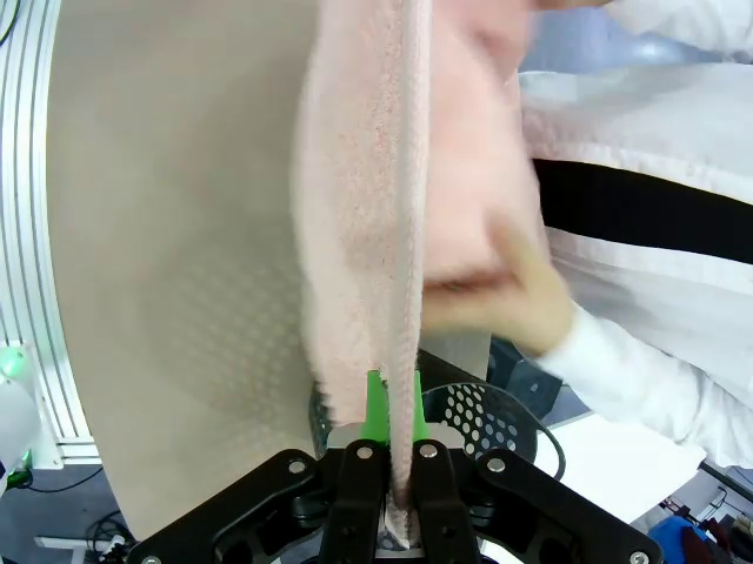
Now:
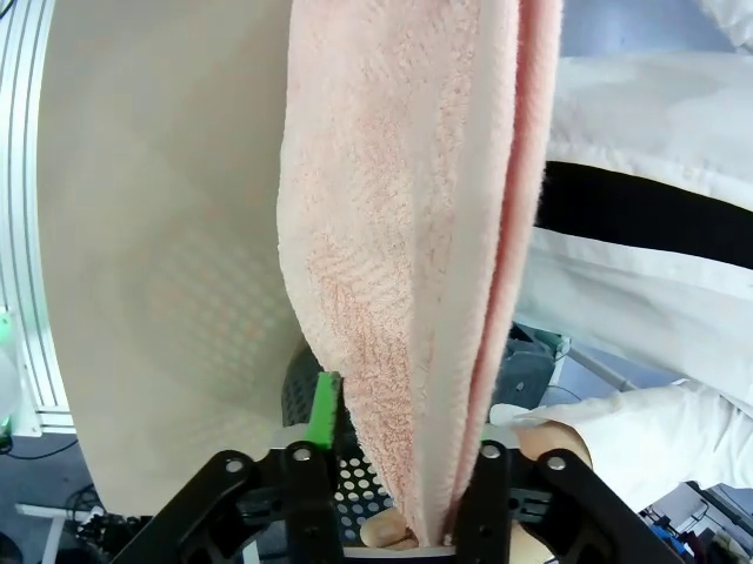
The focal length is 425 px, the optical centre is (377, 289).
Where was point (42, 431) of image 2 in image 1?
[64, 463]
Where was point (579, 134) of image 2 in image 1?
[585, 134]
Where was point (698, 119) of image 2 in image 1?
[696, 114]
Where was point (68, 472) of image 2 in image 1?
[87, 503]
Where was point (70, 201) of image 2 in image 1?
[84, 231]
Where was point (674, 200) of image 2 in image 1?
[679, 194]
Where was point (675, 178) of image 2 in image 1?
[679, 174]
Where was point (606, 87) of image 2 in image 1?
[605, 88]
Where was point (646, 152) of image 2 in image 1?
[649, 149]
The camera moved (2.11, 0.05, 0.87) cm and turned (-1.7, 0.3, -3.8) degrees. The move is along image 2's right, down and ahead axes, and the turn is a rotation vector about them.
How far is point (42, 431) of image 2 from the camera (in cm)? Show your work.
In image 1: (64, 463)
Lens distortion: too large to triangulate
Estimated depth ~ 56.8 cm
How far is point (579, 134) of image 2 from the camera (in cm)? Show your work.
In image 1: (585, 134)
Lens distortion: too large to triangulate
Estimated depth ~ 43.4 cm
